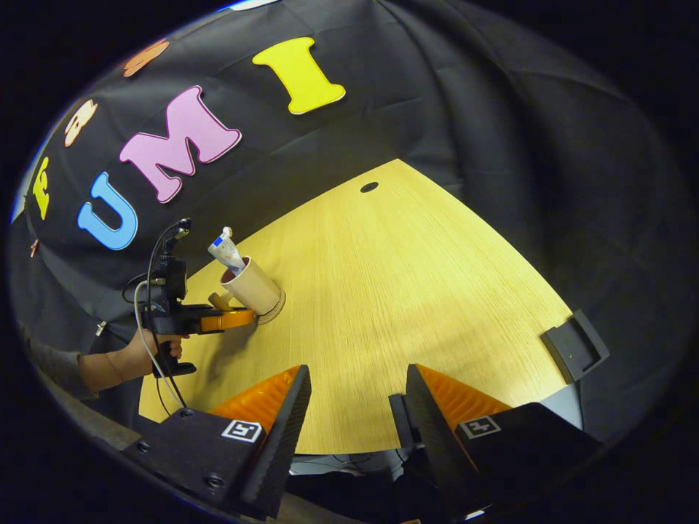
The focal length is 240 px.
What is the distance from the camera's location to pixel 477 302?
221 millimetres

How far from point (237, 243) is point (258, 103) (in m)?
0.562

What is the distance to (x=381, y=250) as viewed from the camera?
369 mm

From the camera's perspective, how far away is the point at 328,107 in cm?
50.1

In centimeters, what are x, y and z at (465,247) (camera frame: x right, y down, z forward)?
(15.5, -2.2, 28.3)

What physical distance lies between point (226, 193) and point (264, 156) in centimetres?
18.6

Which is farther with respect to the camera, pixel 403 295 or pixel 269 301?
pixel 269 301

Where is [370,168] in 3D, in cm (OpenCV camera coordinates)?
(6.4, -33.1, 67.1)

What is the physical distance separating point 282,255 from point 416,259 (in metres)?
0.343

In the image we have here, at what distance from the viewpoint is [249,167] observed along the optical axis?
23.41 inches

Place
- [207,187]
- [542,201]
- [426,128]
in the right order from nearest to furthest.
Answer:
[542,201], [426,128], [207,187]

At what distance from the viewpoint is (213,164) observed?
1.815 ft

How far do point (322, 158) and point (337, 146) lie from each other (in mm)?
58

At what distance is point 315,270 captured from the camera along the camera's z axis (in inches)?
16.74

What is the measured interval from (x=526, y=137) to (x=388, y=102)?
386 millimetres

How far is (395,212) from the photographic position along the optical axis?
43.1 cm

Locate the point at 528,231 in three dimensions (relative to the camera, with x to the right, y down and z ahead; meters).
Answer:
(0.520, -0.107, 0.525)

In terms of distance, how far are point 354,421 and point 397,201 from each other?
43.6 cm

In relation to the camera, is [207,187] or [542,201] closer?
[542,201]

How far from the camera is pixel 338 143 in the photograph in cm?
59.1

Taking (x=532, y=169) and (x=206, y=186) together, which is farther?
(x=206, y=186)

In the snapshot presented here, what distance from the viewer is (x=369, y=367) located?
0.756ft

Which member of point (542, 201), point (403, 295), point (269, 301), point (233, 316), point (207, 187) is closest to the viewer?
point (403, 295)
